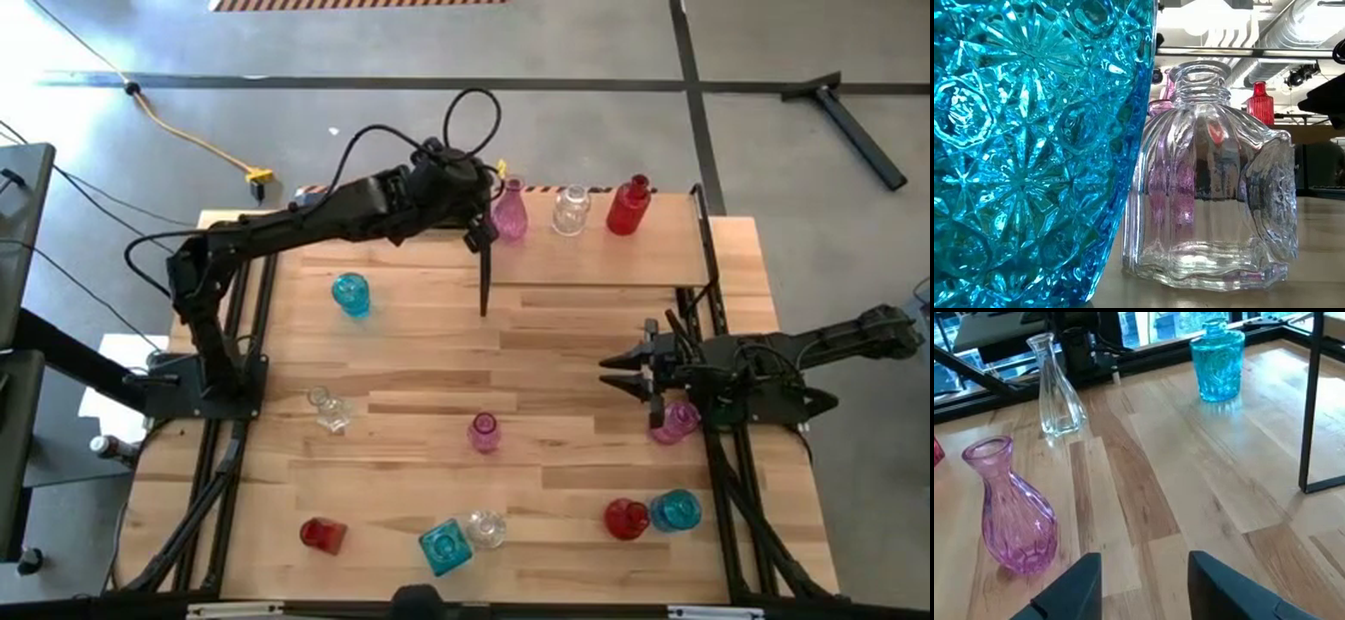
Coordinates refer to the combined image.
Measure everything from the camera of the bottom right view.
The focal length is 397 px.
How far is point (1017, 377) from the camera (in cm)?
77.7
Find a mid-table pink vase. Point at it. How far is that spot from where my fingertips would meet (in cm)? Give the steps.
Where the fingertips would meet: at (1147, 568), depth ≈ 10.9 cm
Mid-table pink vase: at (1014, 507), depth ≈ 30.2 cm
Ahead = object depth - fingertip depth = 30.2 - 10.9 = 19.3 cm
Right of the fingertips ≈ -8.3 cm
Down from the fingertips ≈ -1.4 cm
Total distance = sqrt(ahead^2 + right^2 + down^2) = sqrt(19.3^2 + (-8.3)^2 + (-1.4)^2) = 21.1 cm
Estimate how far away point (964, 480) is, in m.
0.51
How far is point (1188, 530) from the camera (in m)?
0.34
